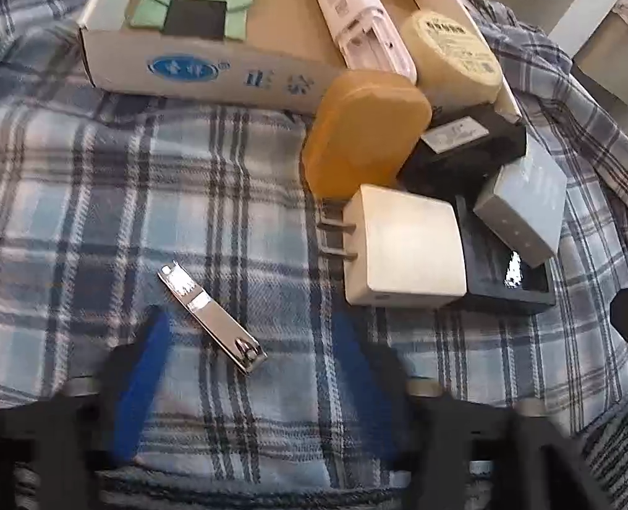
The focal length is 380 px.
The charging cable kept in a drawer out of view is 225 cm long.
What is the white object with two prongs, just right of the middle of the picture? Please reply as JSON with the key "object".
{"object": "power adapter"}
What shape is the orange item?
A rectangle with rounded corners
Which sits closer to the camera, the grey box located at (521, 203) or the plaid cloth located at (5, 182), in this frame?
the plaid cloth
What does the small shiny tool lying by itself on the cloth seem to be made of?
It seems to be made of shiny, silvery metal.
How far off is the plaid cloth located at (5, 182) from the cardboard box located at (190, 70)?
about 10 centimeters
The white charger located at (401, 245) — depth?
about 15 centimeters
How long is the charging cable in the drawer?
225 cm
